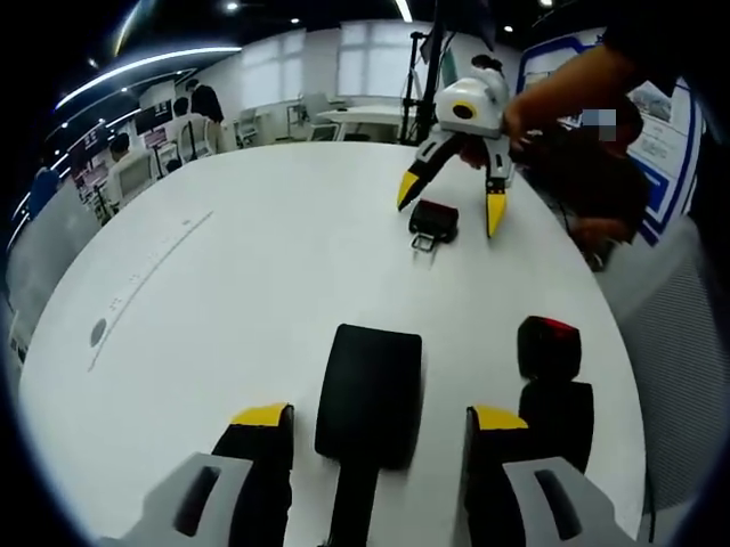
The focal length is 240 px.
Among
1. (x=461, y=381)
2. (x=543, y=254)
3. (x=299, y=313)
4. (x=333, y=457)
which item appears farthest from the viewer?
(x=543, y=254)

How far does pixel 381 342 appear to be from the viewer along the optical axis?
0.126 meters

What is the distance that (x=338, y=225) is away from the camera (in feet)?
0.860

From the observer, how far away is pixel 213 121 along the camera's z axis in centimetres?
169.1

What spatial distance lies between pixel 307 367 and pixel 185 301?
0.147 meters

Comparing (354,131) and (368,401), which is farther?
(354,131)

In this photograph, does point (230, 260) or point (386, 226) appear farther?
point (386, 226)

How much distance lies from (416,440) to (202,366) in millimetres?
156

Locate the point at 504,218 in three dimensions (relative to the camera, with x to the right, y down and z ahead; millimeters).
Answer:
(184, -109, 303)

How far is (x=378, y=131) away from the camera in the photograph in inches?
80.23

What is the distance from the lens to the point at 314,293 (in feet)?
0.628

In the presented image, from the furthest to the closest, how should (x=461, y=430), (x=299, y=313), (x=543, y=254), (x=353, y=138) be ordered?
(x=353, y=138) → (x=543, y=254) → (x=299, y=313) → (x=461, y=430)

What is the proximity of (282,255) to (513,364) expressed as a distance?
22.4 centimetres

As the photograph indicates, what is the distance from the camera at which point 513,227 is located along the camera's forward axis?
287 mm

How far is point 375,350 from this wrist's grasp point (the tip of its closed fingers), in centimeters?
3.0

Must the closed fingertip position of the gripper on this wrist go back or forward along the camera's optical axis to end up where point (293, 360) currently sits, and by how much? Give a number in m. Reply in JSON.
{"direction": "forward", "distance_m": 0.035}

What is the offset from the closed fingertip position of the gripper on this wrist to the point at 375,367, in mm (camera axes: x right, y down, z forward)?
(-4, -21, 3)

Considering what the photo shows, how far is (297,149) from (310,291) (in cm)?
53.1

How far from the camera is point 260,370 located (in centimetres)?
14.3

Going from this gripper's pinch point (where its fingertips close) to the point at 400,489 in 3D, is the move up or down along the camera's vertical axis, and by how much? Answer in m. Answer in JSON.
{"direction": "down", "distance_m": 0.047}

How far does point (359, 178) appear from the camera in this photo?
36.6 cm

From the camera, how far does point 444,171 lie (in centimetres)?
42.1

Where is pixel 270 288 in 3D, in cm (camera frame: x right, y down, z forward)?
(-9.1, -0.4, 19.3)

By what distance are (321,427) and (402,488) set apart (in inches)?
2.26

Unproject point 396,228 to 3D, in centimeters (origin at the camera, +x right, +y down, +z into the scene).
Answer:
(2.1, -7.2, 26.1)

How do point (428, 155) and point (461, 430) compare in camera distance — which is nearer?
point (461, 430)

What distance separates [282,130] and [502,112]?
150.85 inches
